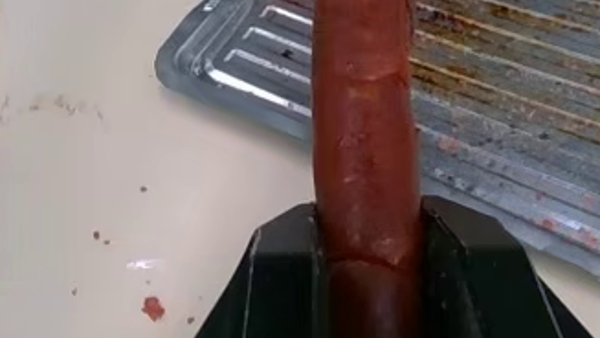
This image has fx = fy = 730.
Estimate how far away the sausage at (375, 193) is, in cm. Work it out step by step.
Actual span ≈ 1.3 cm
Edge pixels: (317, 196), (419, 191)
Apparent span = √((419 − 317)² + (196 − 191)²) = 102 px
Depth = focal length × actual span ÷ apparent span = 730 × 1.3 ÷ 102 = 9.3 cm
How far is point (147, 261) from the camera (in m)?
0.25
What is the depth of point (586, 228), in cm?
22.6
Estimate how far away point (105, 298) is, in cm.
24.3
